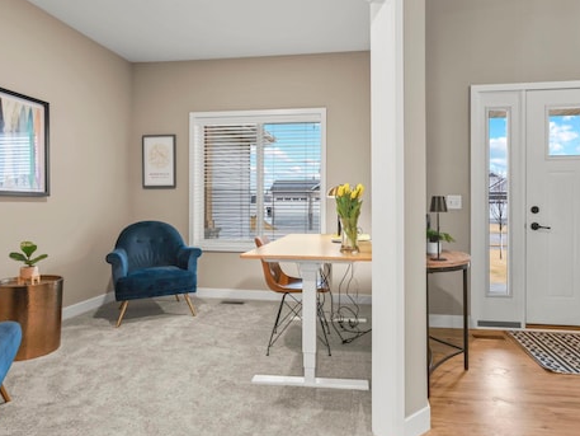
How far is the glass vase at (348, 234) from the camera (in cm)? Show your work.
Edges: (348, 220), (351, 252)
Physical size ~ 19.3 cm
Size in the image = sqrt((351 - 348)**2 + (252 - 220)**2) = 32 px
Focal length ~ 390 px
Distance = focal length * physical size / size in the image = 390 * 19.3 / 32 = 235.2 cm
